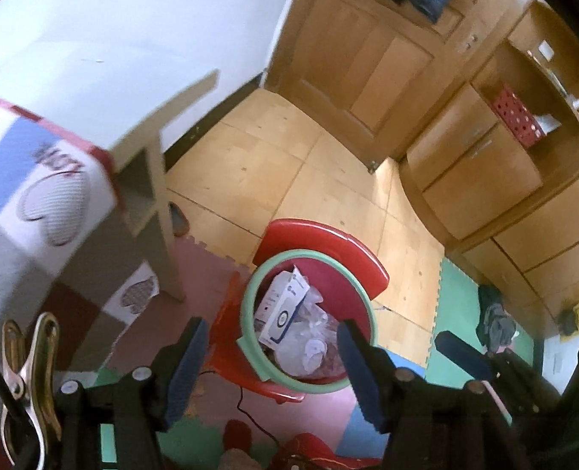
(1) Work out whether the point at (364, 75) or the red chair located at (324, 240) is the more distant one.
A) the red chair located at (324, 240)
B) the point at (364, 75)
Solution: B)
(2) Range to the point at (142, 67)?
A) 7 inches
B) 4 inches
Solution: A)
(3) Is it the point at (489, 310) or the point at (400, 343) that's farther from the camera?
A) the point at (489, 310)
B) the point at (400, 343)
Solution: A)
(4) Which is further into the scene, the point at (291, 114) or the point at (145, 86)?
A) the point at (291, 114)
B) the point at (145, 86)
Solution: A)
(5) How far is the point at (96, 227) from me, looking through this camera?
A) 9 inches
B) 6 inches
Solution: B)
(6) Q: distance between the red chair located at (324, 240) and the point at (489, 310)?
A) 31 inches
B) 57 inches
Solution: B)
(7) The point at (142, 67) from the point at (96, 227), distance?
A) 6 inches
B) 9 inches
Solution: A)
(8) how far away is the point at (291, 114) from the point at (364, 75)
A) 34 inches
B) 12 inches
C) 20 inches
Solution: C)
